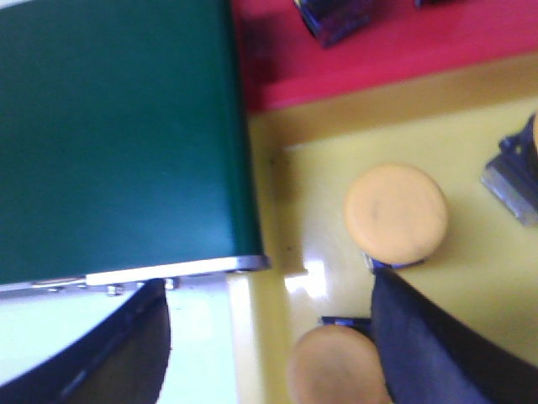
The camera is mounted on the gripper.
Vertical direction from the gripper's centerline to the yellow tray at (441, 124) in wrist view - up
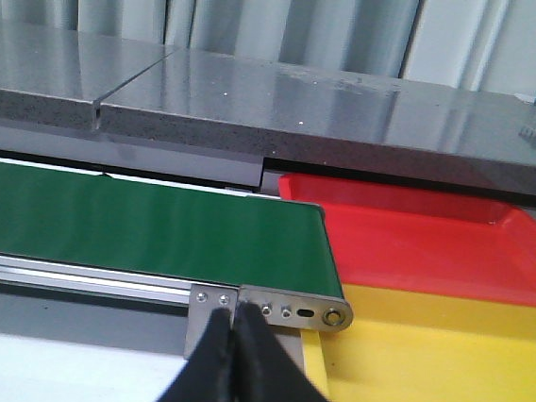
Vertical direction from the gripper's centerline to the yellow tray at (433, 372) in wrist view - down
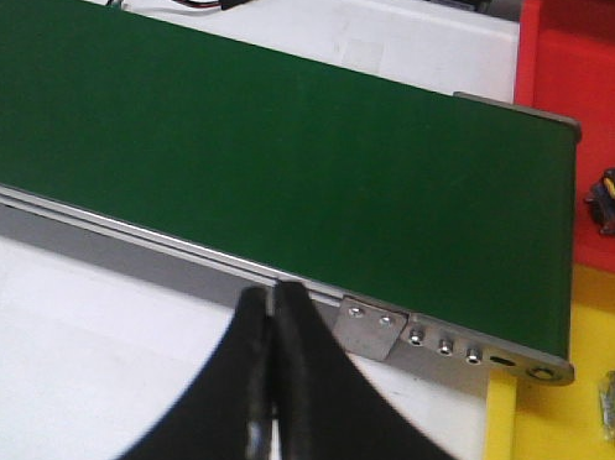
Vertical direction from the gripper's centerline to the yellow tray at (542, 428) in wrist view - down
